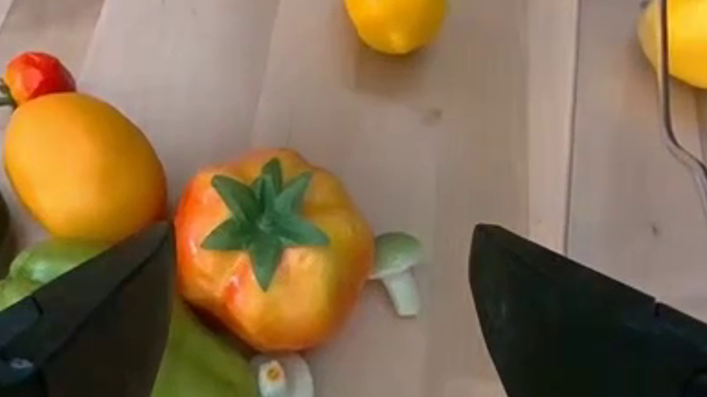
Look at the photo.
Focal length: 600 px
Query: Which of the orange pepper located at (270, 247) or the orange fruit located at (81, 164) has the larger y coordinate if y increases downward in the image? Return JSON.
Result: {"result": "the orange pepper"}
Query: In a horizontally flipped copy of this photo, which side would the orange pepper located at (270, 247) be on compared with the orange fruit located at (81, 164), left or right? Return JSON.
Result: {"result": "left"}
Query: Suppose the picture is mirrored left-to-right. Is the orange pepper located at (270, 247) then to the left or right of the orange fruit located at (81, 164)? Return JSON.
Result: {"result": "left"}
